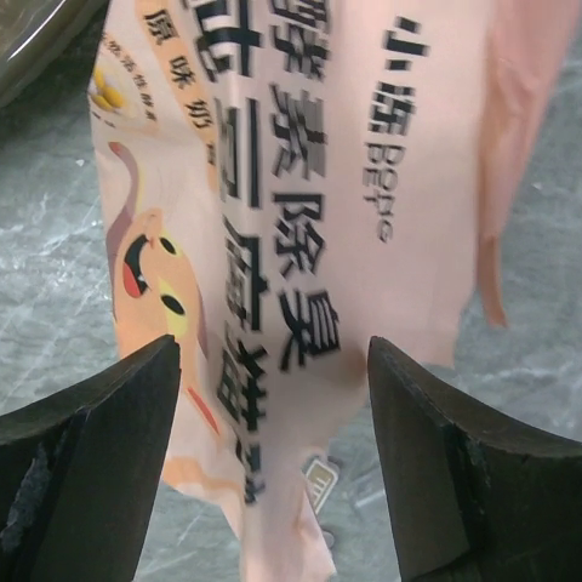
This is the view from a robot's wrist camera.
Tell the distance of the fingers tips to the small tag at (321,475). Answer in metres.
0.21
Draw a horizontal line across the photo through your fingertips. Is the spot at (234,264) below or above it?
above
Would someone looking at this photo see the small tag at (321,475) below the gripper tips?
yes
